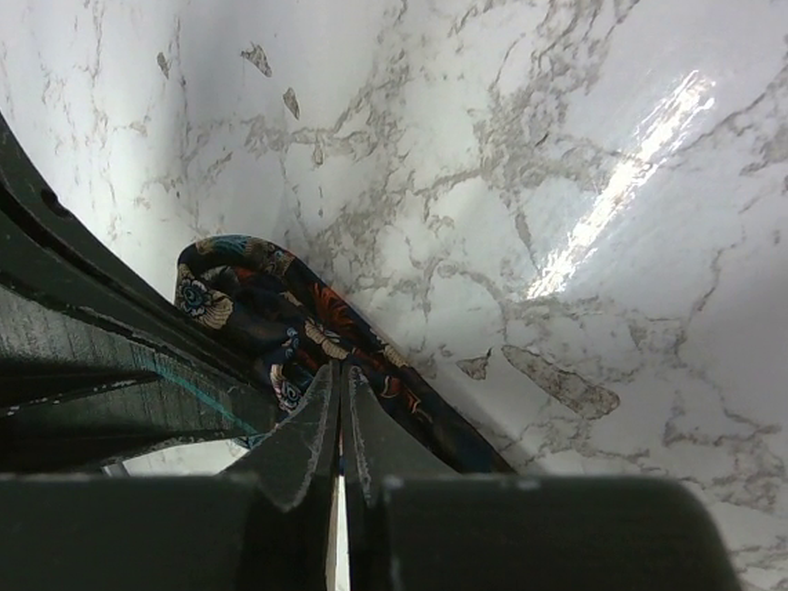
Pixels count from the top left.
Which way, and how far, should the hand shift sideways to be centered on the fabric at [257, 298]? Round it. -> 1 inch left
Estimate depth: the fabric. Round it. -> About 6 inches
